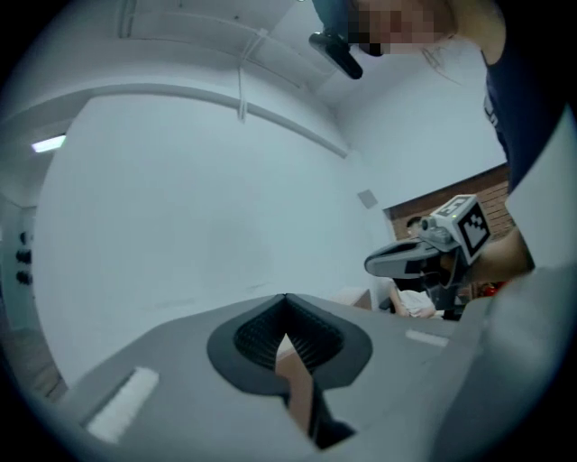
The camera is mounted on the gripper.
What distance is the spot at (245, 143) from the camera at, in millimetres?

Around 696 millimetres.

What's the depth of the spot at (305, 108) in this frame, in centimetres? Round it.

Around 119 centimetres.

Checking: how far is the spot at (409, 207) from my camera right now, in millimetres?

Around 1236 millimetres.

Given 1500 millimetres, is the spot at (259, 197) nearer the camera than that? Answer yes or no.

Yes.

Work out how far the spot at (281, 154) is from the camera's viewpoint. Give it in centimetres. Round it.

Around 85 centimetres.

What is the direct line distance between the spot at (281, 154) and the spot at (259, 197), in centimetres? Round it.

Around 40 centimetres.

